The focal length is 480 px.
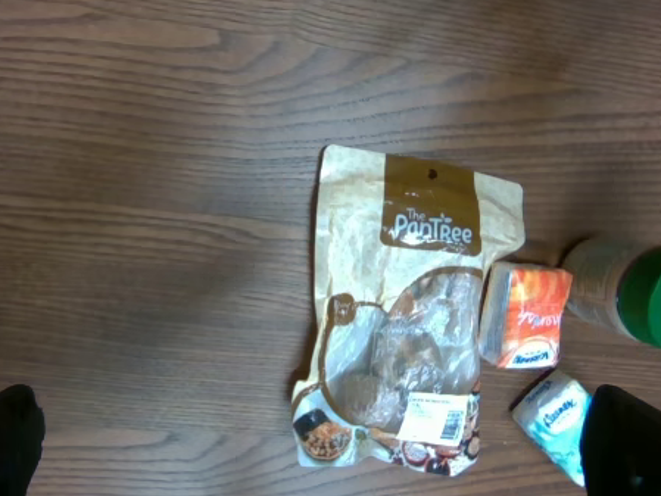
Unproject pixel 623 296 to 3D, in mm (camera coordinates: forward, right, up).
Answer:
(322, 186, -31)

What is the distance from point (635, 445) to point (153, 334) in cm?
30.2

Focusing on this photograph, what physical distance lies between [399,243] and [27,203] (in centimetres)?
24.9

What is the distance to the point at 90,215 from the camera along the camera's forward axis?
0.307 meters

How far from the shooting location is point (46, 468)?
325 millimetres

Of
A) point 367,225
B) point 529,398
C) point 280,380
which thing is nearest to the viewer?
point 367,225

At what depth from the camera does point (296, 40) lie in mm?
321

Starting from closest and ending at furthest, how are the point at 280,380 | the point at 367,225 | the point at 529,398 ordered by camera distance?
the point at 367,225 → the point at 280,380 → the point at 529,398

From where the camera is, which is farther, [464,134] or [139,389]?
[464,134]

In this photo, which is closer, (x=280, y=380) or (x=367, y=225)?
(x=367, y=225)

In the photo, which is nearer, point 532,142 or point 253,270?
point 253,270

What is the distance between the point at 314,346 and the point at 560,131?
9.52 inches

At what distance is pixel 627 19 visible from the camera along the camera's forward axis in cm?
36.8

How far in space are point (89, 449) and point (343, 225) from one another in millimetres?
244

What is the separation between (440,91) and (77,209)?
0.264 meters

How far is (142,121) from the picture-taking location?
0.306 meters

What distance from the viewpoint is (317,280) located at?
334mm

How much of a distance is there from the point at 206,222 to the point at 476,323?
0.203 metres

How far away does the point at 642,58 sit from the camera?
37.5 cm

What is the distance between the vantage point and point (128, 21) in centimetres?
29.6

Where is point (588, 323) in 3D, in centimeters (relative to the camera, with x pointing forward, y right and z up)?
(39.7, 20.3, -5.9)

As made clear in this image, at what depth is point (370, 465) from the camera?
376mm

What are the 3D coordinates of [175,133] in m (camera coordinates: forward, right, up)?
(0.312, -0.104, 0.077)
